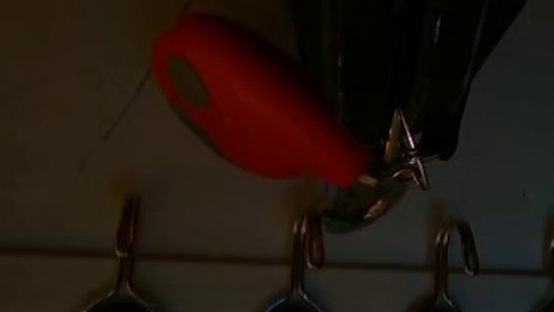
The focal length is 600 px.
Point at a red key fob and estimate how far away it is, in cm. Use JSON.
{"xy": [243, 93], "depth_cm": 9.2}
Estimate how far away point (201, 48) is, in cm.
9.4
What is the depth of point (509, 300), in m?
0.161
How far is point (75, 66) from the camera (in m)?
0.122
